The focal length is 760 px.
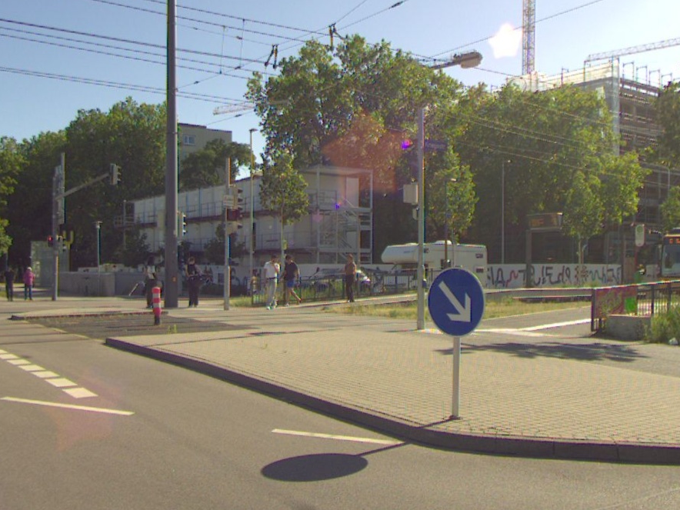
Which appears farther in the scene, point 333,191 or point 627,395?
point 333,191

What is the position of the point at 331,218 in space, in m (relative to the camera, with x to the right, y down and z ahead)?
(-0.70, -2.64, 57.14)

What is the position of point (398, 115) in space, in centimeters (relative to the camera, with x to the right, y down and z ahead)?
(523, -1248, 7180)

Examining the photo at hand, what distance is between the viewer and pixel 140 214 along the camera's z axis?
7601cm

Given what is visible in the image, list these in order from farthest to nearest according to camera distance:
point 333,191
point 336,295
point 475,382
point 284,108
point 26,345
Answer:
point 284,108 > point 333,191 > point 336,295 > point 26,345 > point 475,382

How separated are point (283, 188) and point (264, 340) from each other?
685 inches

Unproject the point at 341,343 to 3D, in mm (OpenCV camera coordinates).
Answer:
(4, 1244, 11181)

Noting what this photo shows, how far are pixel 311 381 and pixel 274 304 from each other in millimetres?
15568

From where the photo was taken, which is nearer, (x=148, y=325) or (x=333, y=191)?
(x=148, y=325)

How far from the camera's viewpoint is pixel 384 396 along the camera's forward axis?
7.47 m

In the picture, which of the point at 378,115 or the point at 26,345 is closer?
the point at 26,345

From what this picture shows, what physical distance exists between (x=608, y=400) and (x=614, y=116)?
78.5m

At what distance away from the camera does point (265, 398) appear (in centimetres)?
772

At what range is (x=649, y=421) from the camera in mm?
6763

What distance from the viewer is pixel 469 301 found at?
6.64 metres

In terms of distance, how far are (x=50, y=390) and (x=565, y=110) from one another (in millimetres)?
67530

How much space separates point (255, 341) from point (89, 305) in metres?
10.7

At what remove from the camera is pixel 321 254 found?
185 feet

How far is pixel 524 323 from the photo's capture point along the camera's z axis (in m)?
17.6

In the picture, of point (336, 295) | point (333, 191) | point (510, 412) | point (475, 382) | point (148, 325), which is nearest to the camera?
point (510, 412)

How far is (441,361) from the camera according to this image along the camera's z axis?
9740mm

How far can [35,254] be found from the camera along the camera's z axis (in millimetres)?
69969

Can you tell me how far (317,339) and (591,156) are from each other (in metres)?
61.2
